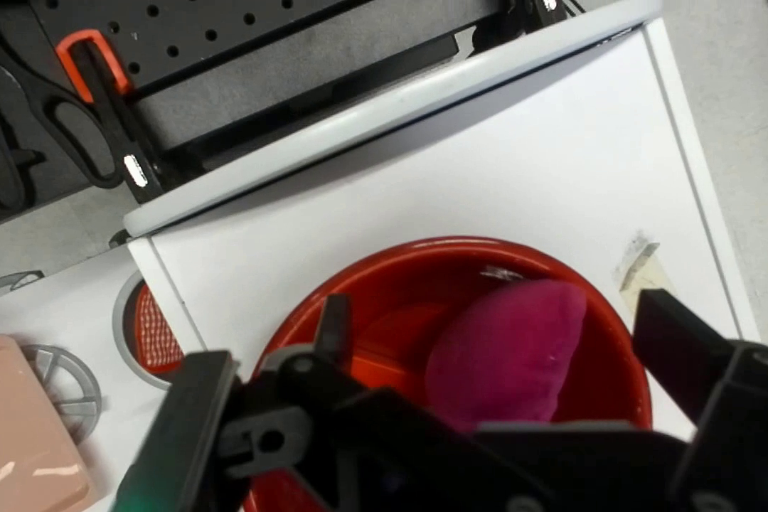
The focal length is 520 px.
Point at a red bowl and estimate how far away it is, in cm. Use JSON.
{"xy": [413, 285], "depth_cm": 22.2}
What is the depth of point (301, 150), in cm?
18.2
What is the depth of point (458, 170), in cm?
23.8
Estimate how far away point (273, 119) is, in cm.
36.5
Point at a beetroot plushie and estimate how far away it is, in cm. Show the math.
Pixel: (498, 361)
Endpoints: (442, 333), (566, 374)
Span in the image = sqrt((566 - 442)^2 + (374 - 333)^2) = 131 px
Actual span ≈ 5.0 cm
Depth = focal length * actual span / span in the image = 520 * 5.0 / 131 = 19.8 cm
